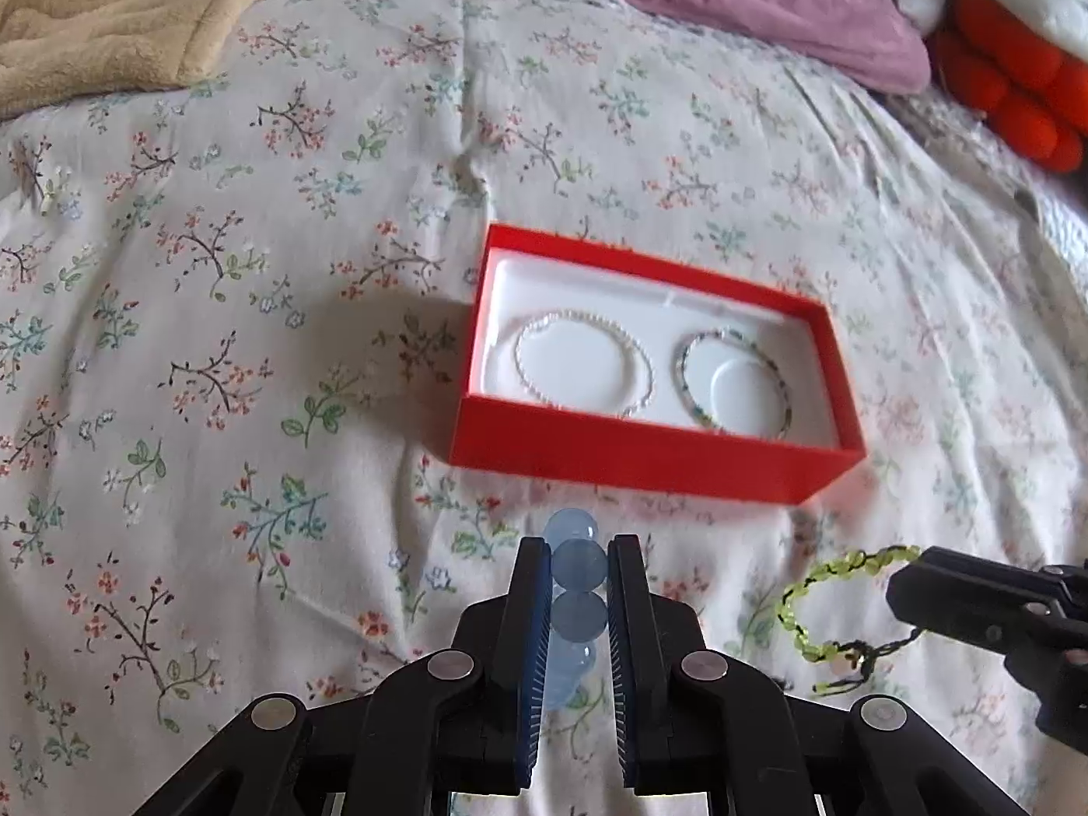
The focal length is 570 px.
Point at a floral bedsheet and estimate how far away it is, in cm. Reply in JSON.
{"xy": [219, 292], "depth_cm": 24.7}
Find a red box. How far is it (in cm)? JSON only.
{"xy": [509, 436], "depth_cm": 22.0}
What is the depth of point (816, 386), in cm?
27.7
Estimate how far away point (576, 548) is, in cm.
12.3
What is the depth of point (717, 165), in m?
0.403
